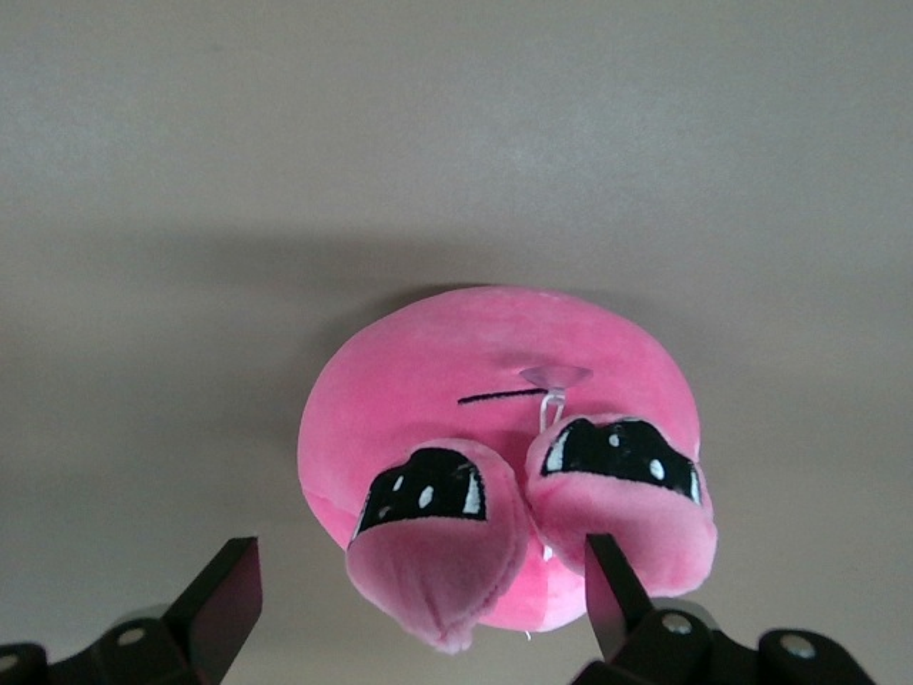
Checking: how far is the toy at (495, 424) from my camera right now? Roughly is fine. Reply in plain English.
The z-distance from the camera to the toy at (495, 424) is 20 cm.
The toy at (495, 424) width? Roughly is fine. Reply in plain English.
Edge to edge, the toy at (495, 424) spans 18 cm.
